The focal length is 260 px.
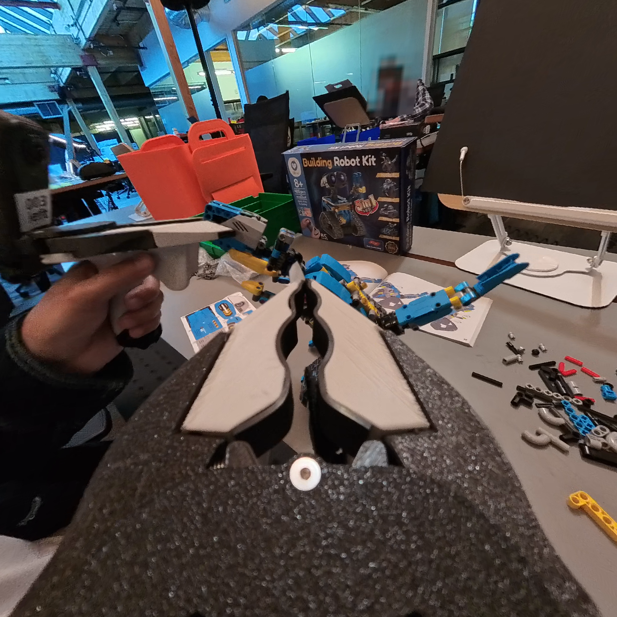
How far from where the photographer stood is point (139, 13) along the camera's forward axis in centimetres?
465.6

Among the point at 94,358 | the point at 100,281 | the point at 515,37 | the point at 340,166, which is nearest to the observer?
the point at 100,281

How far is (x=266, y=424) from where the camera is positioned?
0.068 meters

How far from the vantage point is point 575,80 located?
0.329 m

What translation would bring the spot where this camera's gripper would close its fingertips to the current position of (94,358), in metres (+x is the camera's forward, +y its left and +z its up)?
(0.099, 0.207, -0.064)

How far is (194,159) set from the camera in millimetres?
715

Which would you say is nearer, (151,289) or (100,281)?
(100,281)

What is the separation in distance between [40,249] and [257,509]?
0.867 ft

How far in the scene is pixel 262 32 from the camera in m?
4.492

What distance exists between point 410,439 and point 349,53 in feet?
16.767

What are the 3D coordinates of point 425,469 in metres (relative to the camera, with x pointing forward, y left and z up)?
(0.056, -0.025, -0.035)

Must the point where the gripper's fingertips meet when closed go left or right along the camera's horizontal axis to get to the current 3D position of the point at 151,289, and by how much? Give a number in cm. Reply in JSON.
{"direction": "left", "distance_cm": 15.2}

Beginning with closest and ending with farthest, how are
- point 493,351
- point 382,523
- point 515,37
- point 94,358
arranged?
point 382,523, point 94,358, point 493,351, point 515,37

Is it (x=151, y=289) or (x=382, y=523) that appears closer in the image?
(x=382, y=523)

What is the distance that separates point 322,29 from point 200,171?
4.961 m

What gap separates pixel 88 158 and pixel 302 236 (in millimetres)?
3798

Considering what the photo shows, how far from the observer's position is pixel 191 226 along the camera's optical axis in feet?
0.731

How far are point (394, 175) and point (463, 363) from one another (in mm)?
361

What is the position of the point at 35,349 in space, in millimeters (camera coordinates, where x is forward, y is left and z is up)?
(215, 227, -34)

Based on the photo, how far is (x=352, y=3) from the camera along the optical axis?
3.498 meters

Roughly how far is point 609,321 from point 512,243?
253 millimetres

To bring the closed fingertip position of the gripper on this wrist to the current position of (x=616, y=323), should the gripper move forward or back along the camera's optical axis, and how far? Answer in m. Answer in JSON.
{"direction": "forward", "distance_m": 0.199}

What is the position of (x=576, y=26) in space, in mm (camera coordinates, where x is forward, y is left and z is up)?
(325, -336, 354)

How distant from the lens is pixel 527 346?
34.3 cm

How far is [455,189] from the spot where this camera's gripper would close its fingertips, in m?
0.447

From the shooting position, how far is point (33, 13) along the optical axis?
14.229 feet
